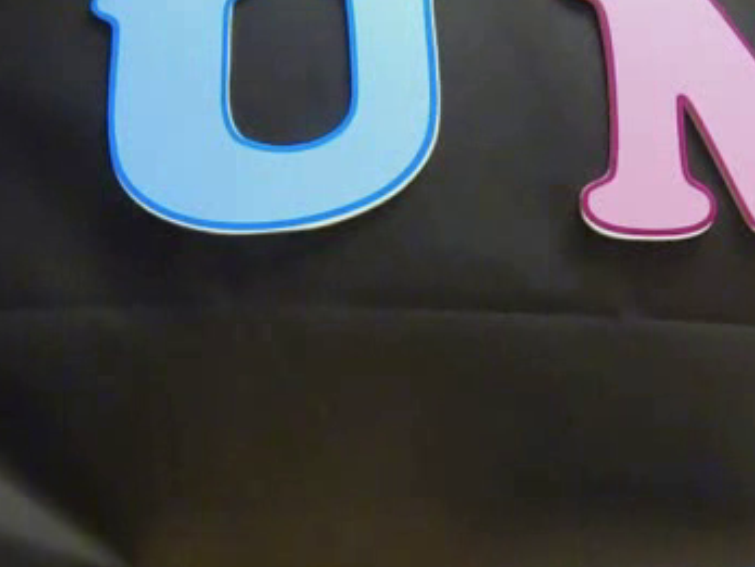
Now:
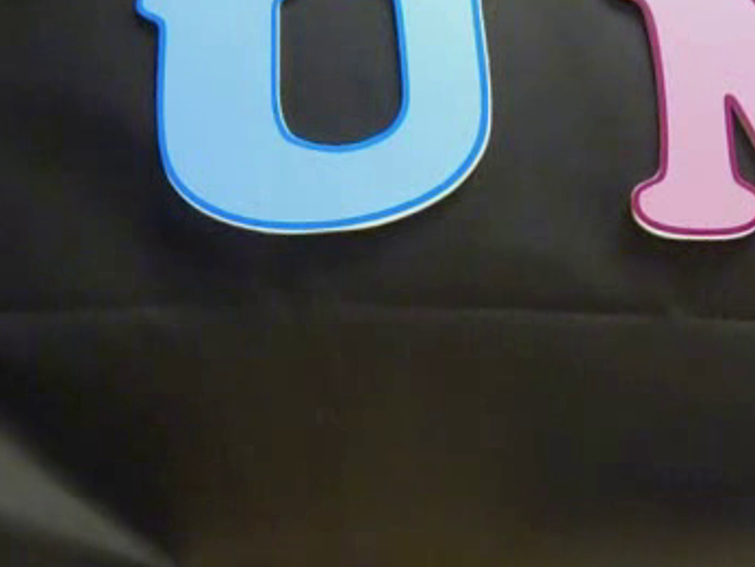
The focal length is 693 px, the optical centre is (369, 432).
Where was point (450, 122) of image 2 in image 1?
[398, 122]
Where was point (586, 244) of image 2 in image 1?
[534, 244]
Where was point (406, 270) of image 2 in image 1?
[353, 270]
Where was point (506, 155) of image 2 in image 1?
[454, 155]
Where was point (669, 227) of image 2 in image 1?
[618, 227]
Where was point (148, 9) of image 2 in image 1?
[103, 9]
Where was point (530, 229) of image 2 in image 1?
[477, 229]
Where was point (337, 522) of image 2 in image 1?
[285, 522]
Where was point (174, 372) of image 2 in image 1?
[123, 373]
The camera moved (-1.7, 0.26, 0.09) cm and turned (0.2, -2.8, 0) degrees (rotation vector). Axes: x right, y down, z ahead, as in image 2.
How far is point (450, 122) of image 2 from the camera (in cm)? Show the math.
In image 1: (398, 122)
Lens distortion: too large to triangulate
Estimated depth ≈ 53.7 cm
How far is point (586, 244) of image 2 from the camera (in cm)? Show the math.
In image 1: (534, 244)
Lens distortion: too large to triangulate
Estimated depth ≈ 54.9 cm
